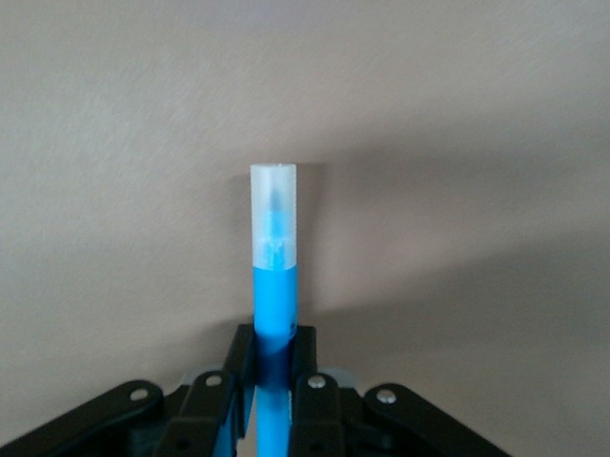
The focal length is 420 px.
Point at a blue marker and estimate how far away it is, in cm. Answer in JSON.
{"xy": [273, 182], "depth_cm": 13.4}
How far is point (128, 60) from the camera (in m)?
0.16
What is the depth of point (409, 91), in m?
0.15
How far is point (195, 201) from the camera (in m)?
0.16
